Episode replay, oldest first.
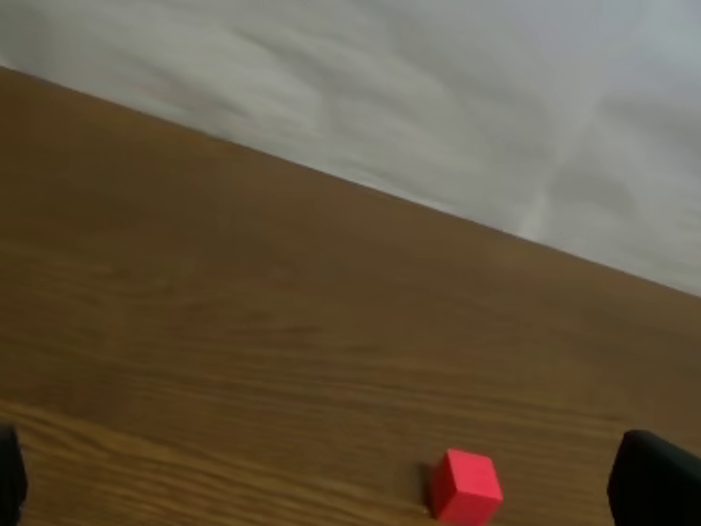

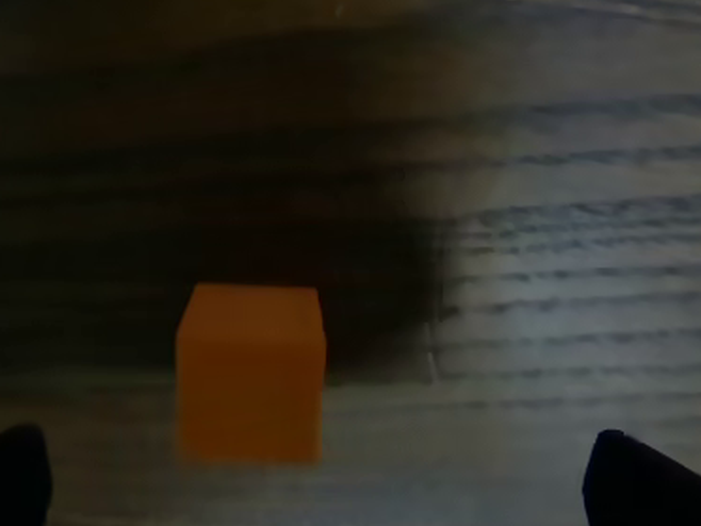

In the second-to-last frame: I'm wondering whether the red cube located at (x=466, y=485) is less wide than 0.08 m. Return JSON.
{"result": true}

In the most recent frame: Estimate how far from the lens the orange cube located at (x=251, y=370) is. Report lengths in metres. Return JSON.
{"result_m": 0.103}

